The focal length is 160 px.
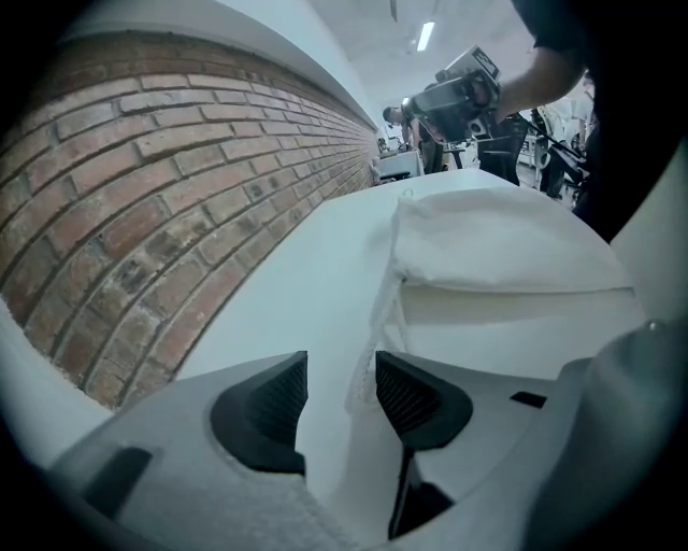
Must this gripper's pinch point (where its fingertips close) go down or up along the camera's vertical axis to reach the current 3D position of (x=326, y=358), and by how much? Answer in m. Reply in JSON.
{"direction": "down", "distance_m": 0.024}

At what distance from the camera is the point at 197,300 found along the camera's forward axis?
8.72 inches

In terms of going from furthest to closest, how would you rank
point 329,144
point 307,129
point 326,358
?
1. point 329,144
2. point 307,129
3. point 326,358

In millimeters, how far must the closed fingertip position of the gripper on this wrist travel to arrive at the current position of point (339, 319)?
58

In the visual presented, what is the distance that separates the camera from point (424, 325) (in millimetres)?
129

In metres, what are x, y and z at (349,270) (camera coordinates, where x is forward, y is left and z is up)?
(0.224, -0.007, 0.002)

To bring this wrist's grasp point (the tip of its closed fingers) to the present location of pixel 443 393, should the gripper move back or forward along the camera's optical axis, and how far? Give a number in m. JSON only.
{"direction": "back", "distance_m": 0.063}

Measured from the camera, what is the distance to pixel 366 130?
6.683 ft

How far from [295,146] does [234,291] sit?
22.03 inches

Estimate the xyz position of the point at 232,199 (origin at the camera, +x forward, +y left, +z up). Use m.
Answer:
(0.298, 0.246, 0.160)

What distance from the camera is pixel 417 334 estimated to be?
126mm

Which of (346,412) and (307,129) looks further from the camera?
(307,129)

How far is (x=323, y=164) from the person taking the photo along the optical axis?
69.9 centimetres

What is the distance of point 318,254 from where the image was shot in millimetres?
294

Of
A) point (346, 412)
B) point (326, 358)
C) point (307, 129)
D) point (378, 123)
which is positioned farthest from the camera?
point (378, 123)

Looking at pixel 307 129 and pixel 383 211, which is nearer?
pixel 383 211

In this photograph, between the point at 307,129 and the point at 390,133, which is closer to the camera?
the point at 307,129

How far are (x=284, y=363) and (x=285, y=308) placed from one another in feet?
0.467

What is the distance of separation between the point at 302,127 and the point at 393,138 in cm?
299.0

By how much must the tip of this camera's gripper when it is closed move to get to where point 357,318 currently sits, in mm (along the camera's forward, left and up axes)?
(48, -5, 8)

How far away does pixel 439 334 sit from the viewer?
0.119m

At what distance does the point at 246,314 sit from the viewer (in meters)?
0.229

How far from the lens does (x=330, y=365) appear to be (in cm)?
12.8

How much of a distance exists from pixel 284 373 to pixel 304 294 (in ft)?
0.503

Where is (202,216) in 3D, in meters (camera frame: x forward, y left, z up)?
(0.239, 0.267, 0.104)

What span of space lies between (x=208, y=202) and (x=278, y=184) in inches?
9.24

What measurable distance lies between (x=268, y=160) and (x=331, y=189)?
15.75 inches
